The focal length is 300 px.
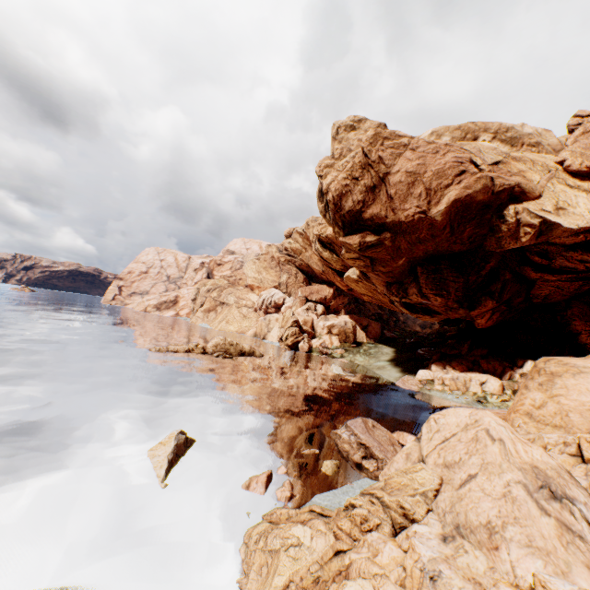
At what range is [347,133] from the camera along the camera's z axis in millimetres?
47719

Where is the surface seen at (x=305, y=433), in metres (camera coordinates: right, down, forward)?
(0.72, 9.46, 20.11)

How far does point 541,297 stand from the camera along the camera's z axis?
1636 inches

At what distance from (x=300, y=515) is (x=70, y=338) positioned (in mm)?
42011

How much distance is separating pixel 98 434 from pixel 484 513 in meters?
17.5

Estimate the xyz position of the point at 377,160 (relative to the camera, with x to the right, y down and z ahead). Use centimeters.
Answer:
(1000, -1626, 3575)

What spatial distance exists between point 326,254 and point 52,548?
59.5 metres

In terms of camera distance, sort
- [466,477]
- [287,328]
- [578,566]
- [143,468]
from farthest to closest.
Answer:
[287,328], [143,468], [466,477], [578,566]

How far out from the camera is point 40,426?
615 inches

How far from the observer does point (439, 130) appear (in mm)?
44562

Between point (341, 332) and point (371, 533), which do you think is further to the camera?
point (341, 332)

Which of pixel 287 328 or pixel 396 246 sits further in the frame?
pixel 287 328

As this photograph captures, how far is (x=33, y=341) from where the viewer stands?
1340 inches

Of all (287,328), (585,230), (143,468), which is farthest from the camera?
(287,328)

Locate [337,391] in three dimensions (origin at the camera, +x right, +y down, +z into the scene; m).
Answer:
(4.83, 10.85, 33.22)

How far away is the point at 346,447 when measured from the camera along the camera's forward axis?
54.2 ft

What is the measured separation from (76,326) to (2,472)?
44676 millimetres

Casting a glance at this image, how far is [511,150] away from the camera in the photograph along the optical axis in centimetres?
4169

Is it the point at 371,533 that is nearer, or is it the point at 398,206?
the point at 371,533

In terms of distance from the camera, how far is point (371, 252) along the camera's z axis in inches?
1532

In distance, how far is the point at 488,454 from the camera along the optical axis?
726 cm

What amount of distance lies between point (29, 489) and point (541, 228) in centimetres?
4533

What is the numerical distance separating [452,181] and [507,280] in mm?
15763
